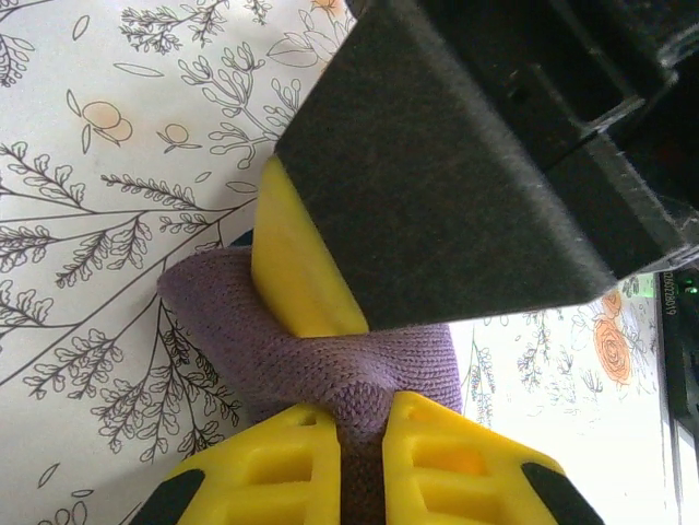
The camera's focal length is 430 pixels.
[request] Could you estimate how far the purple knit at (328, 350) is from the camera in inches?
[reply] 4
[request] Looking at this photo, what's the depth of pixel (328, 428) in inches?
[reply] 3
[request] Looking at this photo, is pixel (103, 172) or pixel (543, 446) farther from where the picture was taken?
[reply] pixel (543, 446)
[request] Out of pixel (7, 260) and pixel (630, 468), which one is the farther away?
[reply] pixel (630, 468)
[request] From the camera, how far is pixel (248, 319) in inches?
[reply] 4
